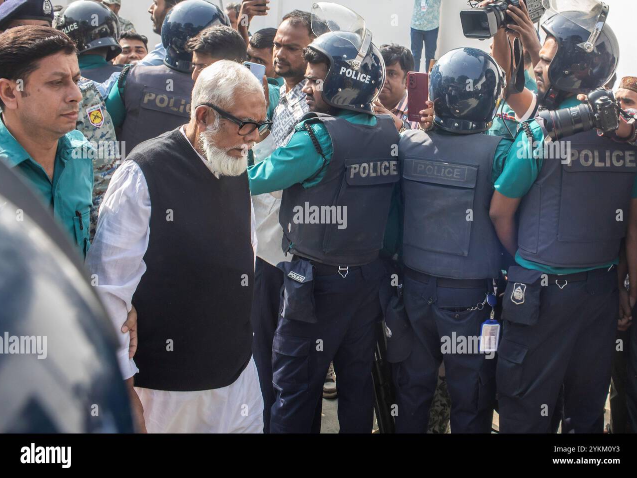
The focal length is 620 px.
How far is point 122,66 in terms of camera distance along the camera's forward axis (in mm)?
4414

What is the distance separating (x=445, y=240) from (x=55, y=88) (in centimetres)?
181

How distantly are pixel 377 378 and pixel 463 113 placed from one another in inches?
59.7

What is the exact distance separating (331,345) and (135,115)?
5.79ft

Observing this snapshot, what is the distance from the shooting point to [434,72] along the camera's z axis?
10.1ft

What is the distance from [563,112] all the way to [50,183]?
6.86 ft

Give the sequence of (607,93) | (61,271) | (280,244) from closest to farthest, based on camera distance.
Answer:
(61,271), (607,93), (280,244)

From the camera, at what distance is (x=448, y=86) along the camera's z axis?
299 centimetres

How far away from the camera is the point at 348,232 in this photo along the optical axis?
299cm

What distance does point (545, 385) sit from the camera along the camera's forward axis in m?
2.93

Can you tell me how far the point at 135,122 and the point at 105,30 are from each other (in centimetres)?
78

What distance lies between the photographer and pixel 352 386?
3205 mm

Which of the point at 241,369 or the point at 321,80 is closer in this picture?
the point at 241,369

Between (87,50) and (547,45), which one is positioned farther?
(87,50)

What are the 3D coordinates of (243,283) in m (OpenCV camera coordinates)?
(-0.28, 0.17, 2.33)

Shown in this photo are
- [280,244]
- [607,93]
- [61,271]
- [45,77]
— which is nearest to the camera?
[61,271]

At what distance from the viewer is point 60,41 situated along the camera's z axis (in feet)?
7.10

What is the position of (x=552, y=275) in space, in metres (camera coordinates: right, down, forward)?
(1.10, 0.17, 2.91)

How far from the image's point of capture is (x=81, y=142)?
7.92 ft

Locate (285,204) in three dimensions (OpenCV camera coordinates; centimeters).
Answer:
(-17, -17, 311)

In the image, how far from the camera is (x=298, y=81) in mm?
3774

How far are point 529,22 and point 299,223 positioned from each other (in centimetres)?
165
